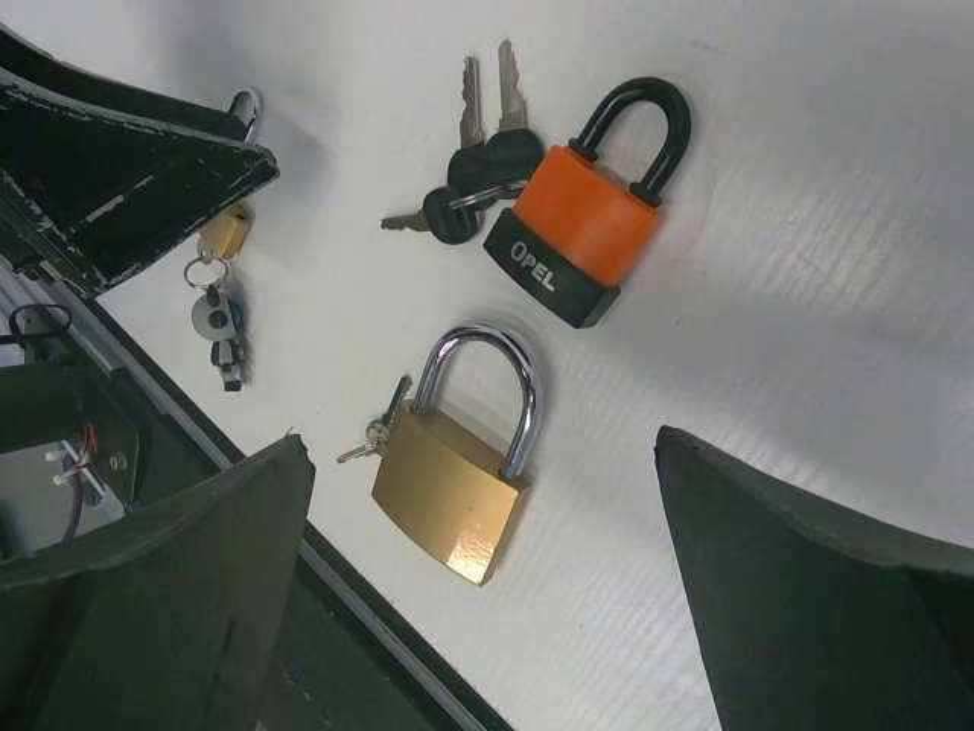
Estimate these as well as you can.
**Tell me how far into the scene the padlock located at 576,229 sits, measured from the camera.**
18.0 centimeters.

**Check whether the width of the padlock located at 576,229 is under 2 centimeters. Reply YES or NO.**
NO.

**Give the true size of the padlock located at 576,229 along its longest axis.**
7.2 centimeters.

